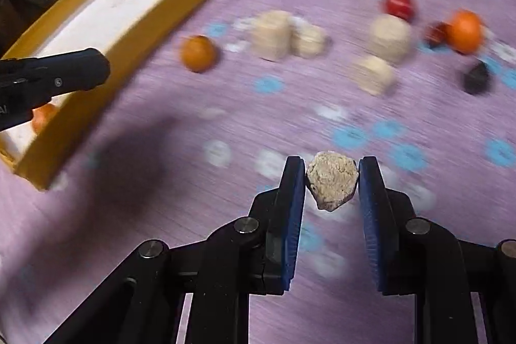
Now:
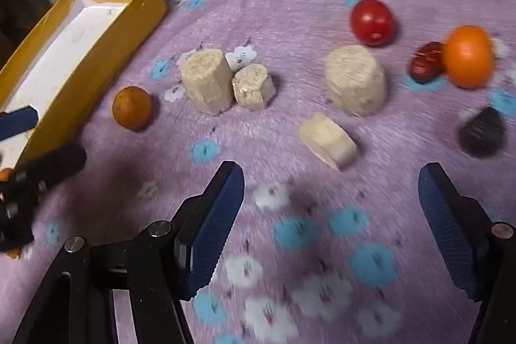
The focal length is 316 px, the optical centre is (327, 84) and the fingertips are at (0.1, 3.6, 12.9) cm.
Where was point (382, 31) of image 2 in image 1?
[406, 12]
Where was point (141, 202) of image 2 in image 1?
[206, 124]
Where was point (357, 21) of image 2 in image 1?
[388, 3]
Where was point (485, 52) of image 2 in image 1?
[478, 32]
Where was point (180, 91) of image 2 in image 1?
[240, 45]
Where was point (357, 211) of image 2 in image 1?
[394, 123]
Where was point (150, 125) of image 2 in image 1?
[213, 68]
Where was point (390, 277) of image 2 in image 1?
[422, 166]
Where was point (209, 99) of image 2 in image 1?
[279, 45]
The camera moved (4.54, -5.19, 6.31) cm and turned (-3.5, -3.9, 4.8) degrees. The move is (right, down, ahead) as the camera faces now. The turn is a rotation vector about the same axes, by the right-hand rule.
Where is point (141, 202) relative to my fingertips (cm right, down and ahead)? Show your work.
Match in image 1: (206, 124)
Lens distortion: too large to triangulate
Estimated depth ≈ 16.3 cm
Right of the camera ≈ -11.7 cm
Down from the camera ≈ 7.4 cm
From the fingertips = (right, down, depth) − fingertips = (-11.7, 7.4, 16.3) − (0.1, 3.6, 12.9) = (-11.8, 3.8, 3.4) cm
Would closing now pinch that exact spot? no
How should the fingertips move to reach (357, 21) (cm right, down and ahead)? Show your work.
Match in image 1: (388, 3)
Lens distortion: small
Without the rotation = (388, 3) rotated by (3.5, 3.9, -4.8) degrees = (404, -25)
Shift in x = 404 − 357 = 47 px
Pixels from centre = 404 − 327 = 77 px
Depth = (focal length × move right − pixels from centre × move ahead) / shift = (316 × 4.54 − 77 × 6.31) / 47 = (1434.64 − 485.87) / 47 = 948.77 / 47 = 20.2 cm
Right of the camera = (x − centre x) × depth / focal length = (357 − 327) × 20.2 / 316 = 1.9 cm
Down from the camera = (y − centre y) × depth / focal length = (21 − 84) × 20.2 / 316 = -4.0 cm
From the fingertips = (right, down, depth) − fingertips = (1.9, -4.0, 20.2) − (0.1, 3.6, 12.9) = (1.8, -7.6, 7.3) cm
Would closing now pinch that exact spot? no
